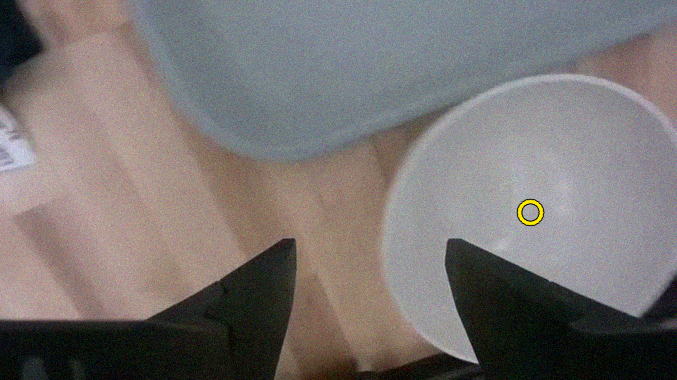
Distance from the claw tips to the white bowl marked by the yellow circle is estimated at 17.2 centimeters.
